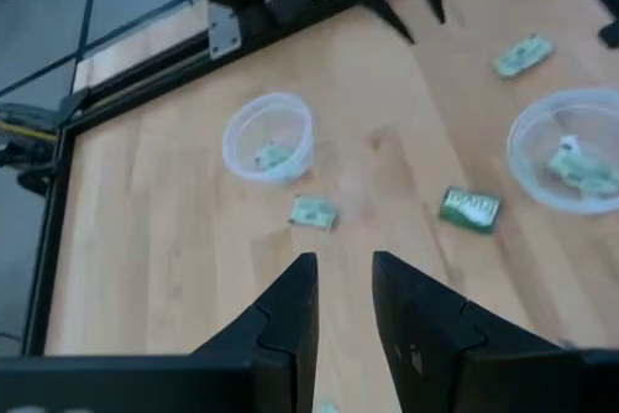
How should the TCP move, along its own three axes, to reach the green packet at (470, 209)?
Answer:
right 140 millimetres, down 81 millimetres, forward 241 millimetres
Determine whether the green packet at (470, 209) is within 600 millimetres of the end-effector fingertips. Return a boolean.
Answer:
true
